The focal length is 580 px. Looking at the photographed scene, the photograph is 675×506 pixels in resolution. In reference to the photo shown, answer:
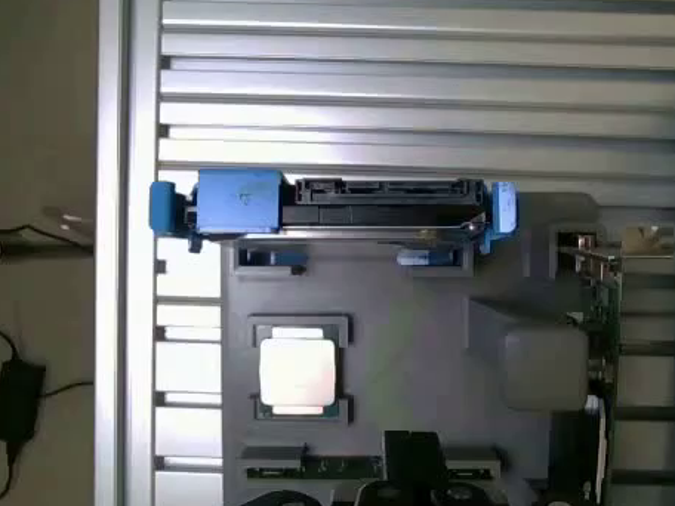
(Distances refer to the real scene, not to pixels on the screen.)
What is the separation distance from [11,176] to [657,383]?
129.4 cm

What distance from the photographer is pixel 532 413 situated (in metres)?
0.328

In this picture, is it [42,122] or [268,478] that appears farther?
[42,122]

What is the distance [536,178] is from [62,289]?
3.748 ft

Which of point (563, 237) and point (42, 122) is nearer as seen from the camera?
point (563, 237)

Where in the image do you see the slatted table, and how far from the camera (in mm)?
(438,11), 347 mm

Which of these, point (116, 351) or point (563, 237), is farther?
point (116, 351)

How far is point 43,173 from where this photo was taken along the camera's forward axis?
125.0 cm

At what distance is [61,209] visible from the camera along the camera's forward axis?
124.5 cm

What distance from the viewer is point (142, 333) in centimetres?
35.4

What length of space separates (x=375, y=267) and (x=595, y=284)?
12.0 cm

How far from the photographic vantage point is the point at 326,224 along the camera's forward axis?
0.189 m

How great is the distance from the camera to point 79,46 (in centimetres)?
125.0

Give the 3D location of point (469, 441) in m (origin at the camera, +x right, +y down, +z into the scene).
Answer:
(0.077, 0.110, 0.330)

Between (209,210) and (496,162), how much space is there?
21.0cm

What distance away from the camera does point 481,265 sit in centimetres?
33.1

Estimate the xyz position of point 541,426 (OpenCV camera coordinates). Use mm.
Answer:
(118, 101, 327)

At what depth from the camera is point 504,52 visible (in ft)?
1.128
